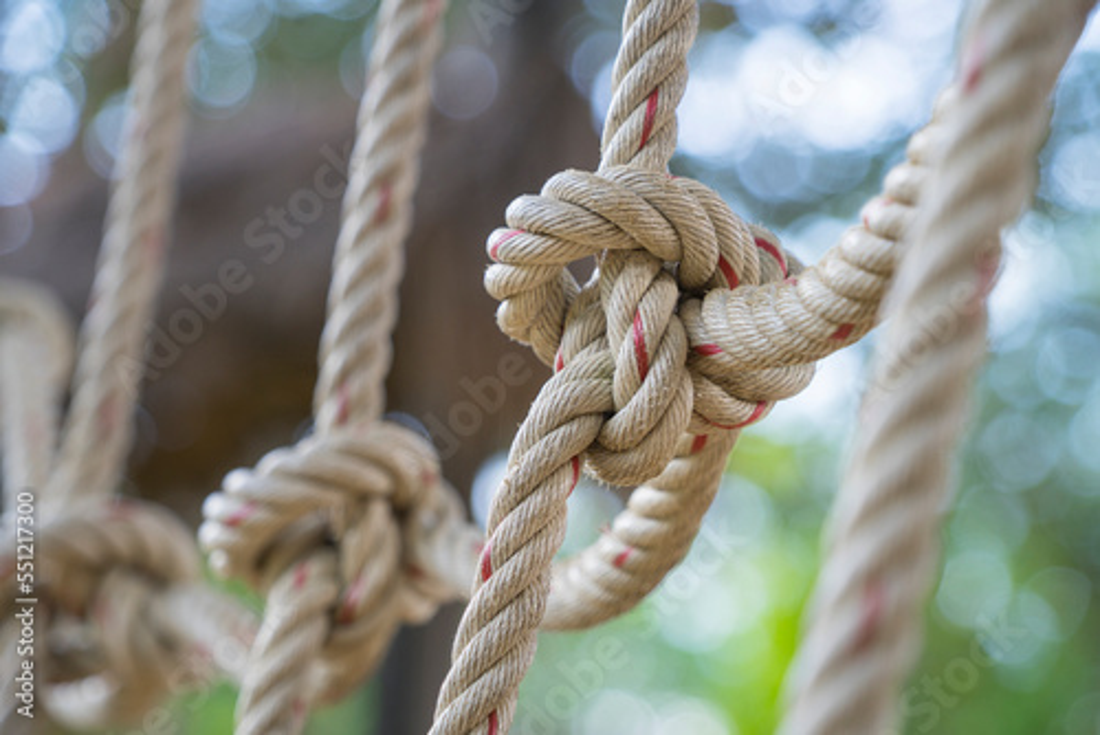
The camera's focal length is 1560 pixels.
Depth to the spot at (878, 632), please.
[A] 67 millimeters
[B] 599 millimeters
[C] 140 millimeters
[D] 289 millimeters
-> D
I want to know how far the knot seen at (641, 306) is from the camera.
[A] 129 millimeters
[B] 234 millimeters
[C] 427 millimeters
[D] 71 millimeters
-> C
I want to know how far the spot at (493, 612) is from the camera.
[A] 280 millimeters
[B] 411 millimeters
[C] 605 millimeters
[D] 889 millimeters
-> B
